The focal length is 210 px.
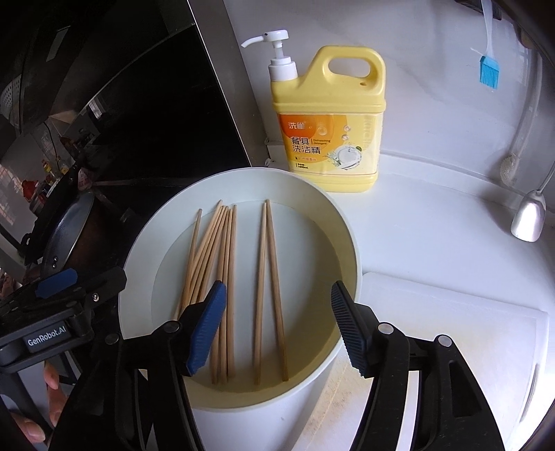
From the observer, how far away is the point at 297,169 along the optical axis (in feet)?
0.999

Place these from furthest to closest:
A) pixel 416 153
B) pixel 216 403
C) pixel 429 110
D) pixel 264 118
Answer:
1. pixel 264 118
2. pixel 416 153
3. pixel 429 110
4. pixel 216 403

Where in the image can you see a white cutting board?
(451, 333)

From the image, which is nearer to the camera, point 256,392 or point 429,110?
point 256,392

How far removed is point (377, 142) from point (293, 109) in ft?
0.375

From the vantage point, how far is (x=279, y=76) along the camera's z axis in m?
0.195

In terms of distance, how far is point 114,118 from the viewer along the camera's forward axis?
30.9 centimetres

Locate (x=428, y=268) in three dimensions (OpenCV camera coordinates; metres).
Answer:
(0.196, 0.042, 0.227)

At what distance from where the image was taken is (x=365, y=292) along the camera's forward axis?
22.5cm

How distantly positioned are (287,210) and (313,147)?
0.093 meters

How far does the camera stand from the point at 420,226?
0.864ft

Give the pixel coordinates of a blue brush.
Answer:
[489,69]

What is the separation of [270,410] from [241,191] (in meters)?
0.291

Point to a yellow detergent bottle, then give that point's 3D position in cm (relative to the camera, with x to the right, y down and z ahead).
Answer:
[330, 118], at (5.9, -13.7, 21.6)

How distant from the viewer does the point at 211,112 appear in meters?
0.264

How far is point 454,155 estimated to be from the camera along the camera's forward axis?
24.7 cm

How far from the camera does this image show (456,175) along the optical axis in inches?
10.40

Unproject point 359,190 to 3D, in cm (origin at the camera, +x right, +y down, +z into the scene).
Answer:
(12.6, -7.1, 31.1)

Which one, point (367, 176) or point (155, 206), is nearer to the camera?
point (367, 176)

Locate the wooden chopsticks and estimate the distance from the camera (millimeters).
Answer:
(219, 271), 261 millimeters

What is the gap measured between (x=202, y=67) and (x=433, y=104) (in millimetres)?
324
